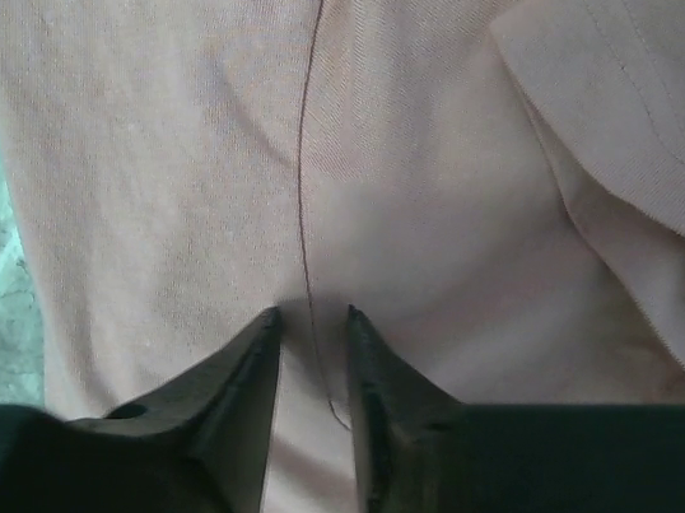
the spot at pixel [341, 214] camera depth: 14 cm
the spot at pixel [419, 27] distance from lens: 13 cm
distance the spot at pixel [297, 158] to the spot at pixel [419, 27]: 5 cm
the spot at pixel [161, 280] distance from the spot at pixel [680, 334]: 14 cm
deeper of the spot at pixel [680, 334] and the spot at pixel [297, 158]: the spot at pixel [297, 158]
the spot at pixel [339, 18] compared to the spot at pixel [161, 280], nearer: the spot at pixel [339, 18]
